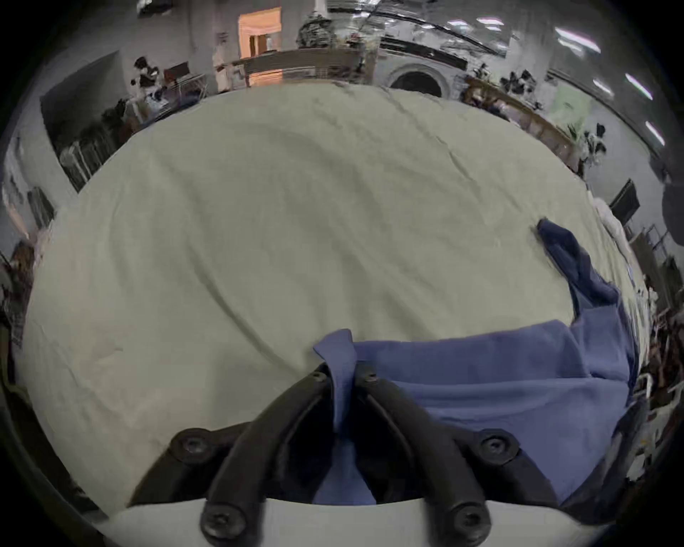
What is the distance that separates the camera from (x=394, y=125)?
10.96 inches

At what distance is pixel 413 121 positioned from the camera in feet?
0.995

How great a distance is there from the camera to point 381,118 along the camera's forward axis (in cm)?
29.2

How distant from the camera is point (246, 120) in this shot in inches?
10.74

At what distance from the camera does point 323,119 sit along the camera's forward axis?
0.883 ft

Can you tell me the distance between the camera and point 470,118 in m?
0.405

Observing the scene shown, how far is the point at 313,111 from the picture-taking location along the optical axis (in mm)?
293

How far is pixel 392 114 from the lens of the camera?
0.314 metres

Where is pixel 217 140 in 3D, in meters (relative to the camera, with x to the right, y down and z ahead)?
(-0.193, -0.207, 0.229)

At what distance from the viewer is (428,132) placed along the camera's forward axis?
0.281 meters
